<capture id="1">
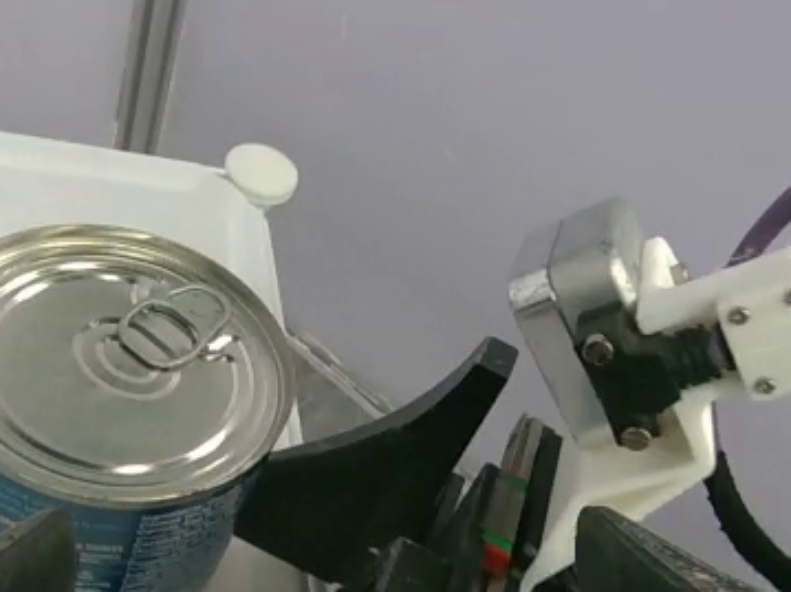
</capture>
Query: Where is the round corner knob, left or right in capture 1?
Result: Left
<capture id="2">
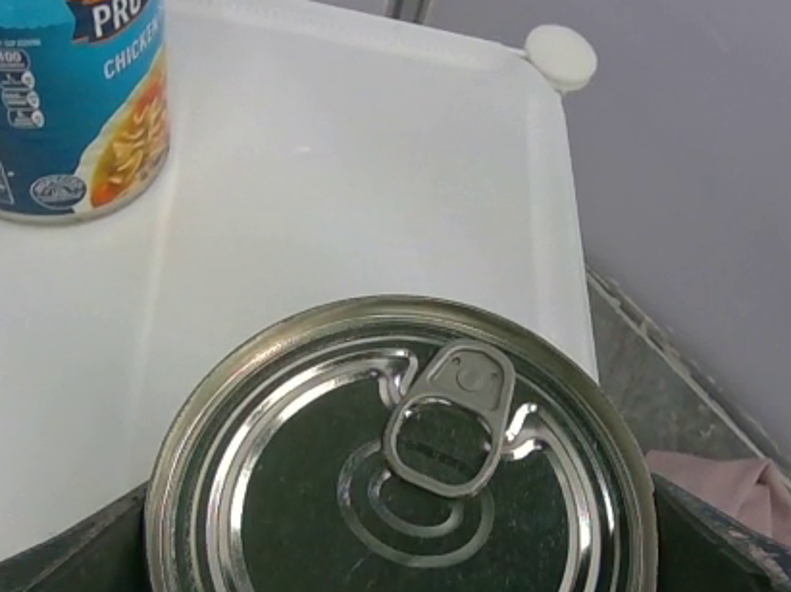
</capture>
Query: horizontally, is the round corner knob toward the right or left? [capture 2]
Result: Right
